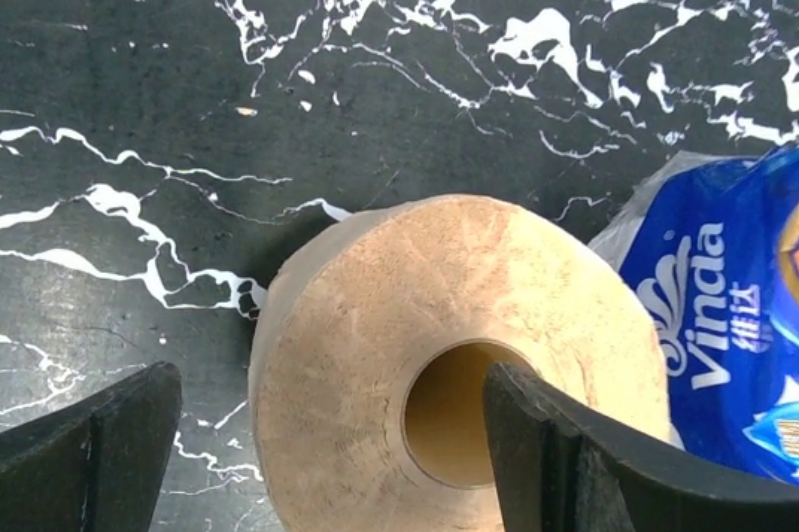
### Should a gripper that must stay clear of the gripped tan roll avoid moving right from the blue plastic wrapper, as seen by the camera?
no

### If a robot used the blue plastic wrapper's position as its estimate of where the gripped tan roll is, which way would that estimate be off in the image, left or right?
right

